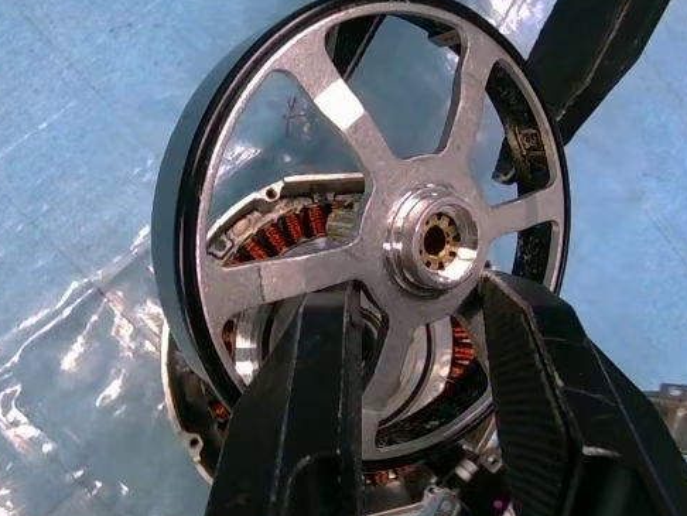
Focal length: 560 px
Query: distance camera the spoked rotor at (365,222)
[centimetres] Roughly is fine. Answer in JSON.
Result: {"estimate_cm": 9}
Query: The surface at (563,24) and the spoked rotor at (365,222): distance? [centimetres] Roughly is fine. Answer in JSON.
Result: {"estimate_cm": 8}
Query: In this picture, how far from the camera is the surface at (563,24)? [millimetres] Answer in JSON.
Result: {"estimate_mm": 126}
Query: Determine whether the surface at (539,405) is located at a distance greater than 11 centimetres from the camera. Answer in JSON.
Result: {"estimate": false}
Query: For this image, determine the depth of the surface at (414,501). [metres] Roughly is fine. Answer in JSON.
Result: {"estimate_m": 0.13}
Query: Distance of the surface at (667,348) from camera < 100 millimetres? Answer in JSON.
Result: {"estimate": false}
